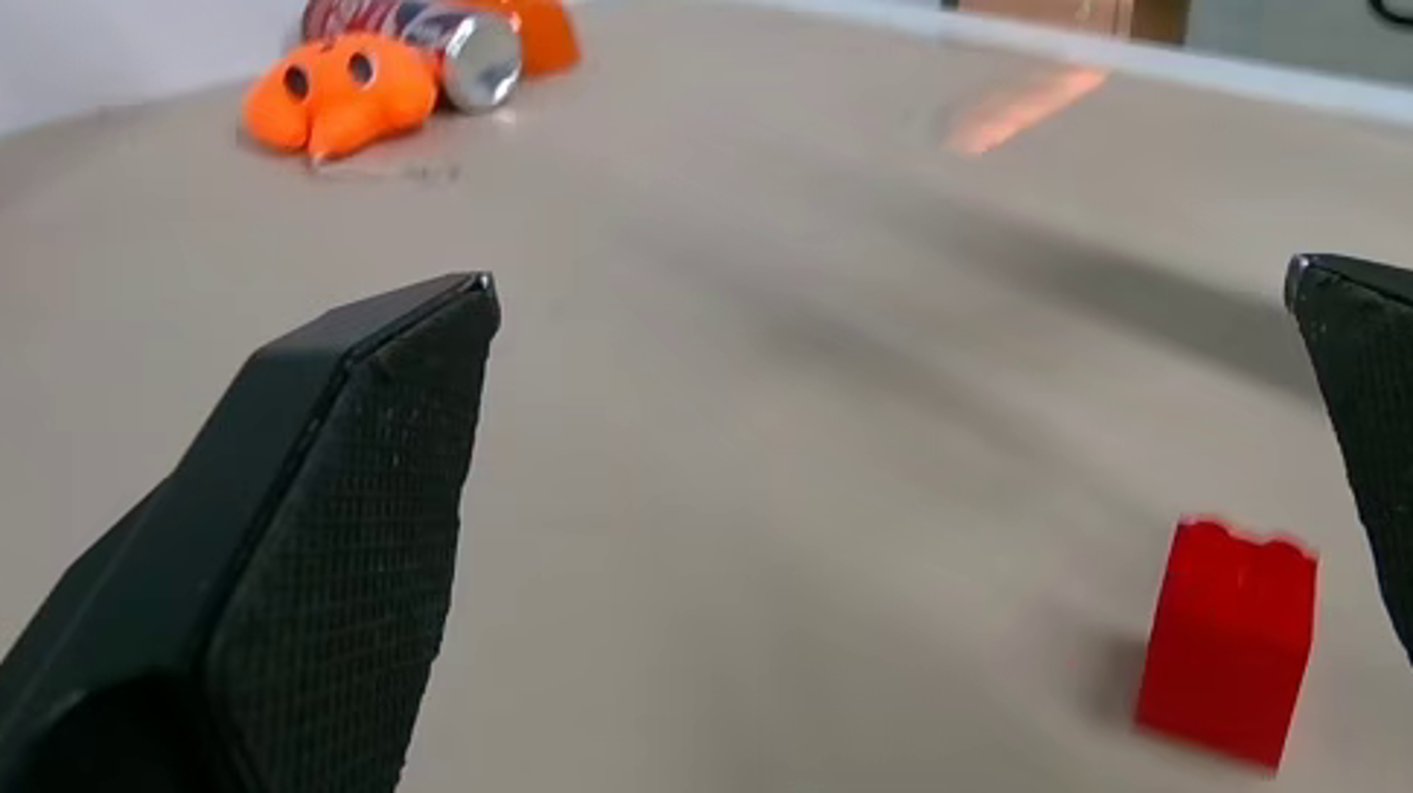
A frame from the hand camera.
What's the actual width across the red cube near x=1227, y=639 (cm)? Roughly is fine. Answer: 3
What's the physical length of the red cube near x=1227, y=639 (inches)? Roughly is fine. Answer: 2
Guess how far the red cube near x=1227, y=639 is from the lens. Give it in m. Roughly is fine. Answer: 0.23
